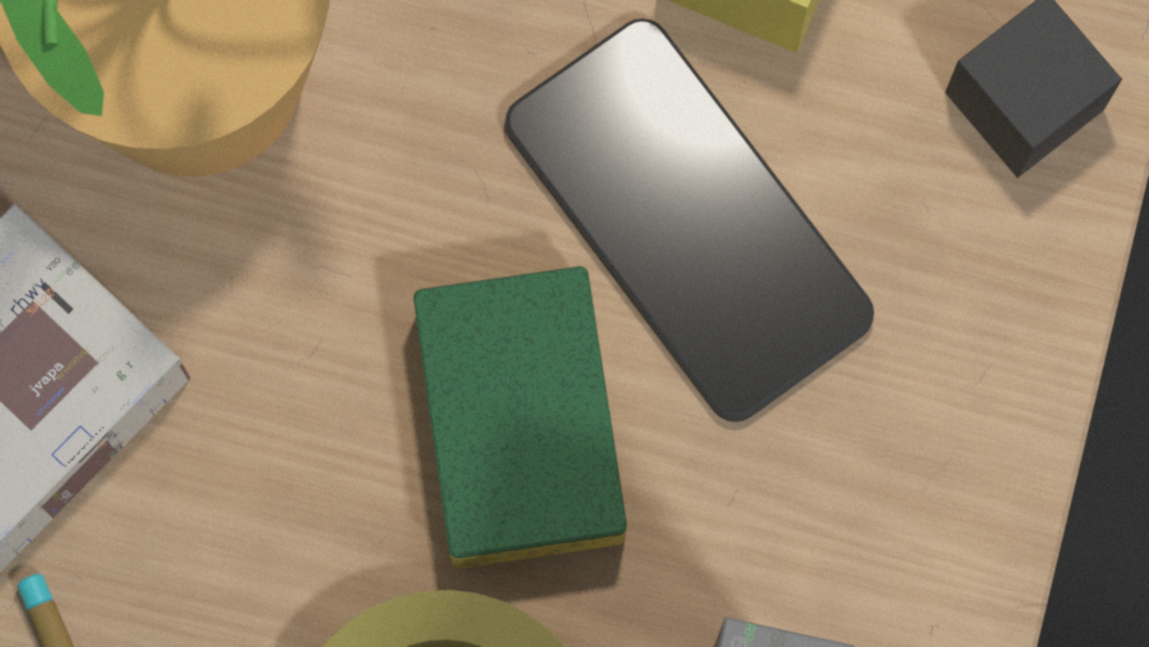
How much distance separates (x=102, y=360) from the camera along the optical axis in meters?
1.178

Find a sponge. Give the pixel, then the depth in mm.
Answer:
[519, 417], 1181 mm

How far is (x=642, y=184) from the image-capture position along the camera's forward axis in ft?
4.013

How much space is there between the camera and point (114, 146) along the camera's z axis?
114.3 cm

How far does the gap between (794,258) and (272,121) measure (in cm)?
19.9

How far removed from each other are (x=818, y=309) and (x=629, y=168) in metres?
0.087

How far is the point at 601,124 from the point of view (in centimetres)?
122.8

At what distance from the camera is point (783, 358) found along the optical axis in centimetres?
121.0

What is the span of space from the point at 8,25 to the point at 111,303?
0.361 ft

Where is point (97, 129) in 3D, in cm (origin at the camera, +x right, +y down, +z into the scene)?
(-16.2, -6.6, 112.7)

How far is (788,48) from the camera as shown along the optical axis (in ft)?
4.070

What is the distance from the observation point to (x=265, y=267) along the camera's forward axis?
1.225 metres

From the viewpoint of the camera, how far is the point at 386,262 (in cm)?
122.5

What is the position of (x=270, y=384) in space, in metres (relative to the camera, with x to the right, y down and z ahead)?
(-0.112, 0.022, 1.215)

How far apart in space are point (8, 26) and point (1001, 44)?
354 millimetres

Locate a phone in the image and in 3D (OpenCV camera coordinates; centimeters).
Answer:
(689, 219), at (4.2, -3.8, 122.1)
